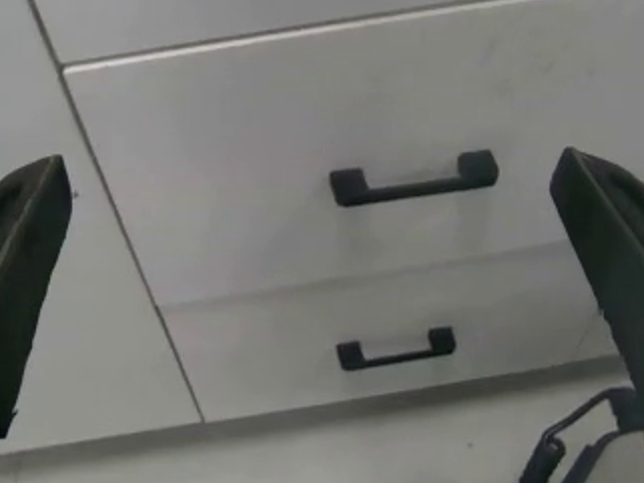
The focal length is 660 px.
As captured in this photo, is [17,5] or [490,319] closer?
[17,5]

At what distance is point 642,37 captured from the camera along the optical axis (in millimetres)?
369

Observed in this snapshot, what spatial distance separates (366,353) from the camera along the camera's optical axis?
0.614 m

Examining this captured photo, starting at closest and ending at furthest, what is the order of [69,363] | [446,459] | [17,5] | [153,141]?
[17,5] → [153,141] → [69,363] → [446,459]

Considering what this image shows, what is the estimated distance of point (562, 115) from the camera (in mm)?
407

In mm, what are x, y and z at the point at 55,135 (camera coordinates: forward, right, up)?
(342, -146, 58)

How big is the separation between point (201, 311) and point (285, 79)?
23.0 centimetres

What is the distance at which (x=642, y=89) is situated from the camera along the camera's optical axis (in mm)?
401

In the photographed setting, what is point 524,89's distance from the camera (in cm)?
38.3

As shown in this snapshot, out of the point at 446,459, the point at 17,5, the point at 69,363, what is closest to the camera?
the point at 17,5

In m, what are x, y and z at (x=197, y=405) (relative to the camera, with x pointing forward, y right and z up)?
(0.645, -0.125, -0.162)

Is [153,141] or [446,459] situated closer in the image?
[153,141]

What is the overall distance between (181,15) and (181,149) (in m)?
0.088

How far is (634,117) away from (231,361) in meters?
0.370

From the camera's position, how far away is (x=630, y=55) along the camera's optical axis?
0.378 m

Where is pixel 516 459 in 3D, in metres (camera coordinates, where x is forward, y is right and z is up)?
(0.713, 0.201, -0.228)

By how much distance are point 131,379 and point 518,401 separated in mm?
431

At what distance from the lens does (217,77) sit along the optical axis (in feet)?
1.096

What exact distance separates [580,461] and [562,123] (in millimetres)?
400

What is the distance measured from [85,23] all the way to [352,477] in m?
0.565

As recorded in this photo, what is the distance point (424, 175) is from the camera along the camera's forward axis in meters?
0.427

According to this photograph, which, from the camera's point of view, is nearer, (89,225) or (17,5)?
(17,5)

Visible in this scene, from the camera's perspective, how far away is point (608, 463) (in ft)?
2.199
